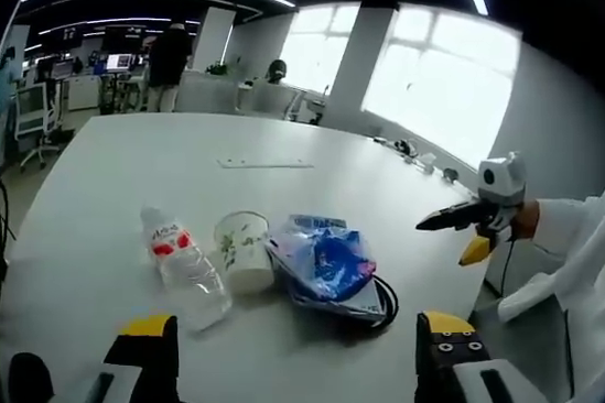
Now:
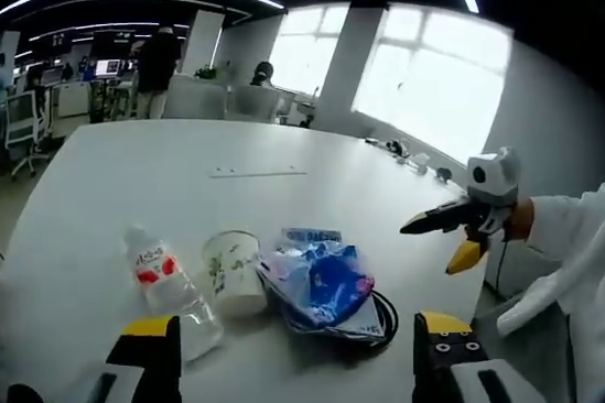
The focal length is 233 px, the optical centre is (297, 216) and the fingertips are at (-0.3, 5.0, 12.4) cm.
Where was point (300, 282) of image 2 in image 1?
[305, 257]
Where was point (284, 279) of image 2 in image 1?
[291, 255]
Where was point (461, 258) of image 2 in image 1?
[472, 251]
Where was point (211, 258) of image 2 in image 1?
[222, 235]
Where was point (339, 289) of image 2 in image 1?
[343, 269]
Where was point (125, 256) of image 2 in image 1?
[139, 234]
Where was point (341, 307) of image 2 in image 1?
[343, 286]
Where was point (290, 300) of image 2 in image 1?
[296, 274]
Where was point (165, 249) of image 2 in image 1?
[180, 226]
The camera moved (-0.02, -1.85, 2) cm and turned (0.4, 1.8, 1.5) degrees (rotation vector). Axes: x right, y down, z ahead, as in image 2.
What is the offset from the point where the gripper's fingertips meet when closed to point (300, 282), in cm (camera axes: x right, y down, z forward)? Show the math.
Same point in image 1: (305, 257)
Lens distortion: too large to triangulate
Estimated depth ≈ 20.7 cm
Right of the camera ≈ 0.2 cm
Down from the camera ≈ 6.1 cm
From the fingertips = (right, down, depth) - fingertips = (0.2, 6.1, 20.7) - (-0.3, 5.0, 12.4) = (0.5, 1.1, 8.3) cm
Would closing now pinch that exact spot? no
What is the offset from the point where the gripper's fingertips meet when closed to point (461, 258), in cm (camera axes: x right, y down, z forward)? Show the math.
Same point in image 1: (472, 251)
Lens distortion: too large to triangulate
Estimated depth ≈ 19.7 cm
Right of the camera ≈ 17.2 cm
Down from the camera ≈ 4.4 cm
From the fingertips = (right, down, depth) - fingertips = (17.2, 4.4, 19.7) - (-0.3, 5.0, 12.4) = (17.5, -0.6, 7.3) cm
Would closing now pinch that exact spot? no
